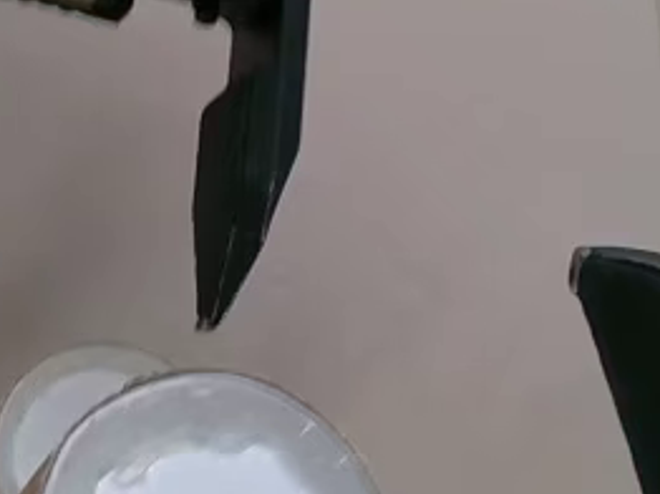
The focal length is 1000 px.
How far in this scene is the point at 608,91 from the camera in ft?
1.655

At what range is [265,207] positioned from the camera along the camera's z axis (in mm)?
196

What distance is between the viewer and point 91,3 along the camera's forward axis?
0.750 ft

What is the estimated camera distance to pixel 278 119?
197 mm

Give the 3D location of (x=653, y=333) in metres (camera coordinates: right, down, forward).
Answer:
(0.028, 0.008, 0.092)

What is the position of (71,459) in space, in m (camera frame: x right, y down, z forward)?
(-0.037, 0.030, 0.140)

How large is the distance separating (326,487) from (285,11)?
98 millimetres

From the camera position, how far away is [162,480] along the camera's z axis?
0.146 meters

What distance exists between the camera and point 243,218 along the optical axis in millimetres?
195

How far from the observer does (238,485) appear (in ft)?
0.490

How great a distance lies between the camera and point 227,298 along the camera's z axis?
19.9cm

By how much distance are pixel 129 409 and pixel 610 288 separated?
7.7 cm

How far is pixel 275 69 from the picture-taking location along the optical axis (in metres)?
0.198

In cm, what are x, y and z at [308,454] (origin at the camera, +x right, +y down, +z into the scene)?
(-0.4, 3.2, 15.5)
